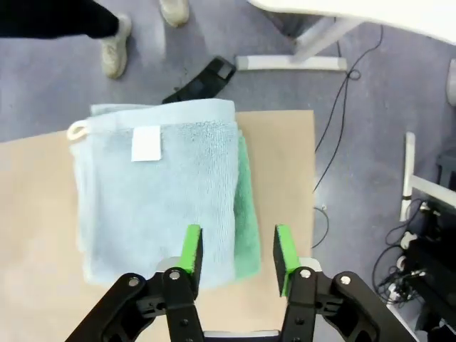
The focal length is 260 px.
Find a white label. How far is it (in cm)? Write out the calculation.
Pixel: (146, 144)
Edge pixels: (146, 126), (146, 160)
Span in pixels = 160 − 126 = 34 px
True span ≈ 3.4 cm
Depth = focal length × true span ÷ span in pixels = 260 × 3.4 ÷ 34 = 26.0 cm
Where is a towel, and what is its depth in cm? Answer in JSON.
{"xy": [138, 206], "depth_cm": 25.5}
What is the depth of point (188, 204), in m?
0.25
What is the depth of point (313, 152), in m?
0.28
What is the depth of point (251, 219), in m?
0.26
